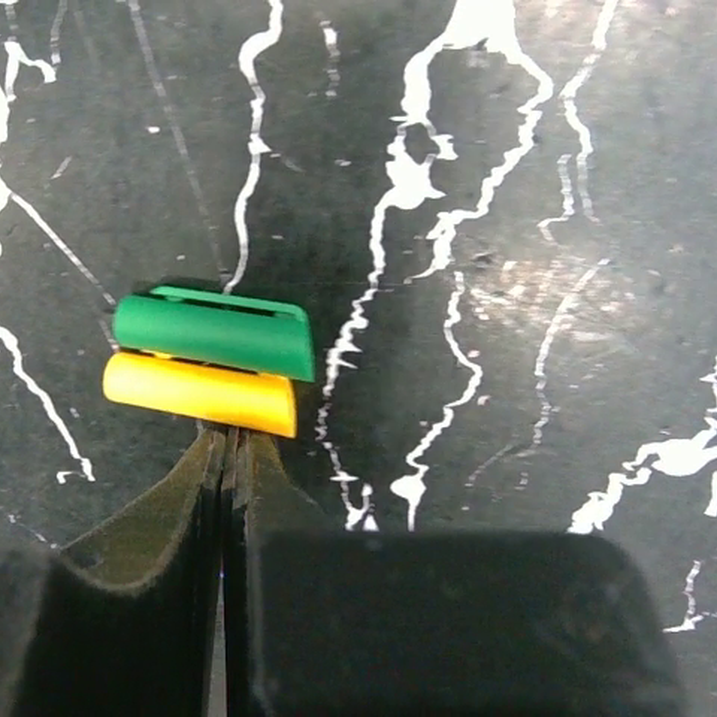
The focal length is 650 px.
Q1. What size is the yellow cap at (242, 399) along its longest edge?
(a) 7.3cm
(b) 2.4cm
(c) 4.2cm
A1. (c) 4.2cm

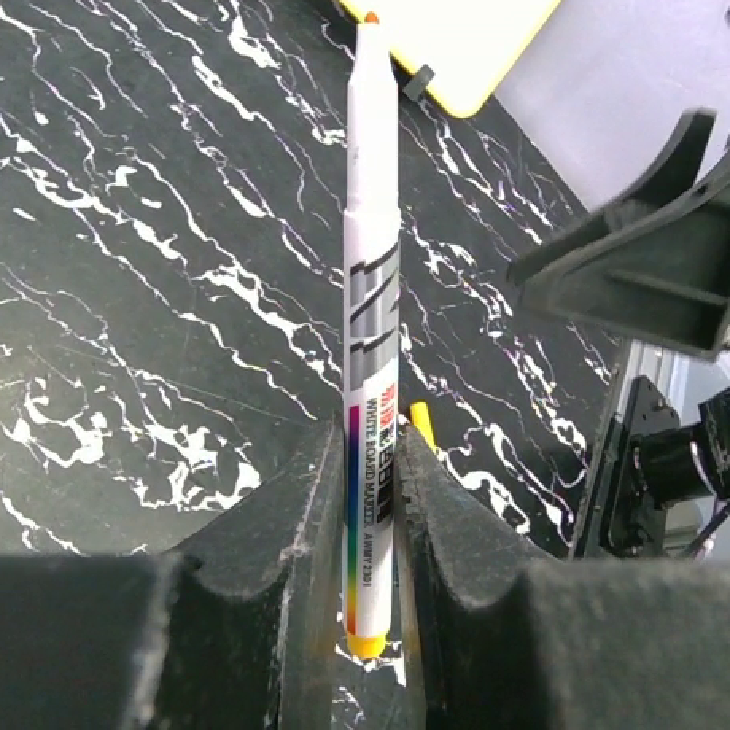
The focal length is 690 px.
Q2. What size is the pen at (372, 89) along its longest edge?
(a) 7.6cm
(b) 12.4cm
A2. (b) 12.4cm

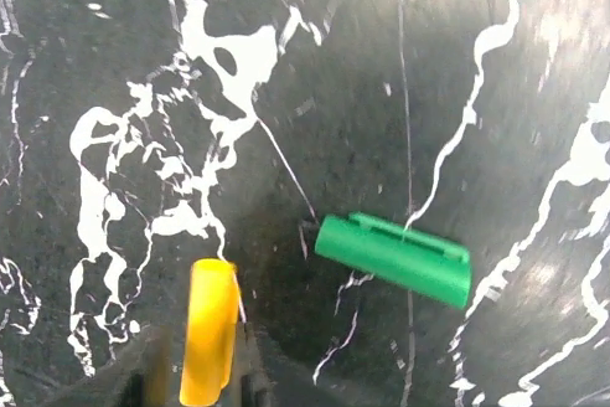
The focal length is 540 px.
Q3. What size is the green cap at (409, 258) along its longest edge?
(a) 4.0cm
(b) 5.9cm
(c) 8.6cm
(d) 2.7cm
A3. (a) 4.0cm

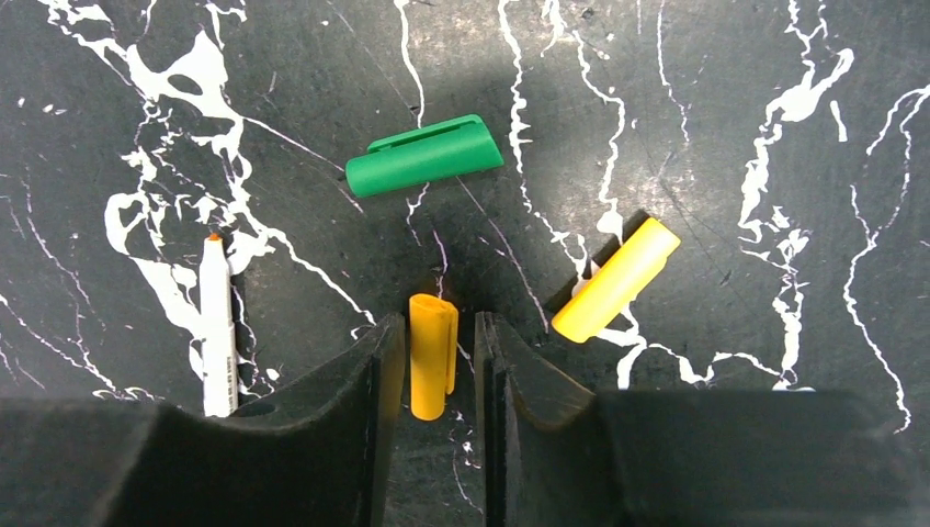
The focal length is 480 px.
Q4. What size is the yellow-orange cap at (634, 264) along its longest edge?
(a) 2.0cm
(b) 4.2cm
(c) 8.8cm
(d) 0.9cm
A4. (b) 4.2cm

